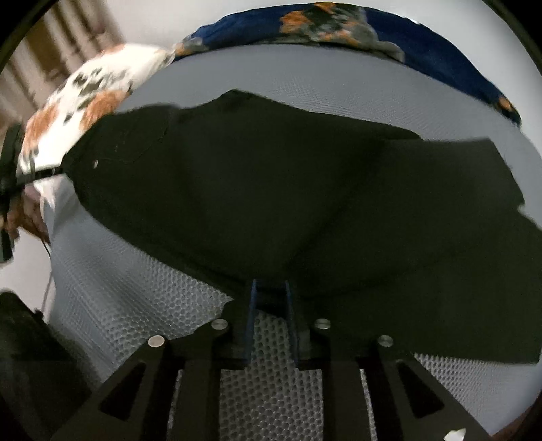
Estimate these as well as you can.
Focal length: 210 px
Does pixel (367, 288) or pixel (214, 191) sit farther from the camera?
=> Between pixel (214, 191) and pixel (367, 288), the one that lies farther from the camera is pixel (214, 191).
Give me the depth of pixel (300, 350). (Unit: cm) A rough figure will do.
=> Looking through the camera, pixel (300, 350) is about 7 cm away.
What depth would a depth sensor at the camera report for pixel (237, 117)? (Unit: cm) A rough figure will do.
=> Relative to the camera, pixel (237, 117) sits at a depth of 21 cm.
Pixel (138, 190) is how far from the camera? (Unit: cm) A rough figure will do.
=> The camera is separated from pixel (138, 190) by 19 cm.
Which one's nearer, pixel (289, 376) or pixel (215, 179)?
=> Of pixel (215, 179) and pixel (289, 376), the one nearer the lens is pixel (289, 376).
